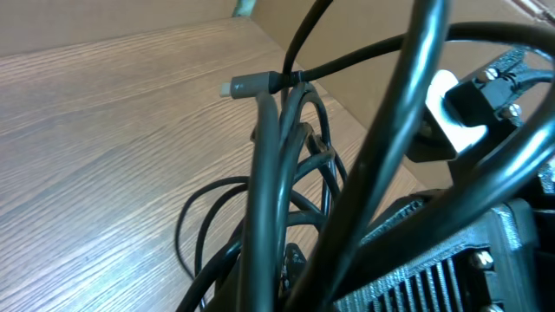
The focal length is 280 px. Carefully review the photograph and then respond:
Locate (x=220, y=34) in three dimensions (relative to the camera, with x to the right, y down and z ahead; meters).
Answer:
(-0.166, -0.350, 0.805)

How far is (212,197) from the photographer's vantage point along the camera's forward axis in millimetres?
520

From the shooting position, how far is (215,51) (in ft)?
2.474

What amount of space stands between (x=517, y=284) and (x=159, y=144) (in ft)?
1.757

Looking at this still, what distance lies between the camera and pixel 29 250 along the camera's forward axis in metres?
0.367

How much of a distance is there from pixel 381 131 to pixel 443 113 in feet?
0.307

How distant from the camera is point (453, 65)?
25.25 inches

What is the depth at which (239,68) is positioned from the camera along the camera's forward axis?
75.8cm

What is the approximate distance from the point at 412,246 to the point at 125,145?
0.536 metres

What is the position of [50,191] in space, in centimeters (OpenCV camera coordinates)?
(-33.8, 5.3, 41.4)

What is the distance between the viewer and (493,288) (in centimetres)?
10.8

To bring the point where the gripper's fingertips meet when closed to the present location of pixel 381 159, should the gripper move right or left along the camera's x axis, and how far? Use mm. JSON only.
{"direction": "right", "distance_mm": 23}

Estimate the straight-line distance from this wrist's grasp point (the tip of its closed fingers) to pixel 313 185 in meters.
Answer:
0.550

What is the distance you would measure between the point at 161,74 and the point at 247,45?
30.1 cm

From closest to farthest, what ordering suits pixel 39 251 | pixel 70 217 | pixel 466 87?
1. pixel 466 87
2. pixel 39 251
3. pixel 70 217

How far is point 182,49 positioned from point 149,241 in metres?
0.482

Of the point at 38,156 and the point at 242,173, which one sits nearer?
the point at 38,156

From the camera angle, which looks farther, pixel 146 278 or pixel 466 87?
pixel 146 278

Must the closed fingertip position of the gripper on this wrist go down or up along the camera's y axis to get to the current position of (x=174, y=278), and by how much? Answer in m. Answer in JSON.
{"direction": "down", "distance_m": 0.150}

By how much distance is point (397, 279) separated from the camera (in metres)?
0.103

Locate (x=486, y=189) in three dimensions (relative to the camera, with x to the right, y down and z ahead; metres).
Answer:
(0.045, 0.007, 0.061)

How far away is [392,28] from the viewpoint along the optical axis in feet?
2.233

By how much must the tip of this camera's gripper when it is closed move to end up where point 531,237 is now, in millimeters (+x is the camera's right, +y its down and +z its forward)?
(98, -3, 12)

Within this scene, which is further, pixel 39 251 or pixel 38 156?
pixel 38 156

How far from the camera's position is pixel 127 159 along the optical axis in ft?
1.611

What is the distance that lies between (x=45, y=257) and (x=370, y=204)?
0.467 meters

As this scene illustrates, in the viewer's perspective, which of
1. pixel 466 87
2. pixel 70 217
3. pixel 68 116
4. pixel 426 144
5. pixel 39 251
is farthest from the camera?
pixel 68 116
